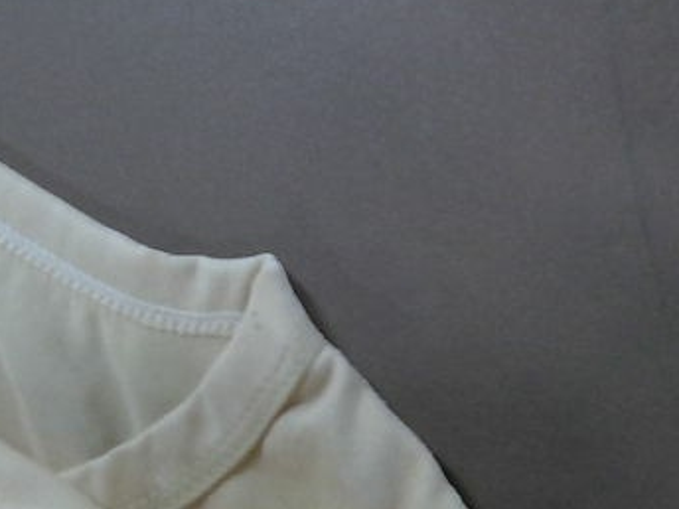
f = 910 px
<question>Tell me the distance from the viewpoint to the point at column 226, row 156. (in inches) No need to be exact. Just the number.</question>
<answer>8</answer>
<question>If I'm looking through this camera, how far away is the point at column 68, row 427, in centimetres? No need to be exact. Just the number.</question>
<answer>20</answer>
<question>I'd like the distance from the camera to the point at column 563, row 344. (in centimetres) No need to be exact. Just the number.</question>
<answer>17</answer>
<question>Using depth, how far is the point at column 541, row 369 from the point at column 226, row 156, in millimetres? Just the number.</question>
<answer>79</answer>
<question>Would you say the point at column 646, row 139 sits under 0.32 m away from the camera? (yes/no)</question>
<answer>yes</answer>
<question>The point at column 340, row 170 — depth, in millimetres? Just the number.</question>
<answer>186</answer>
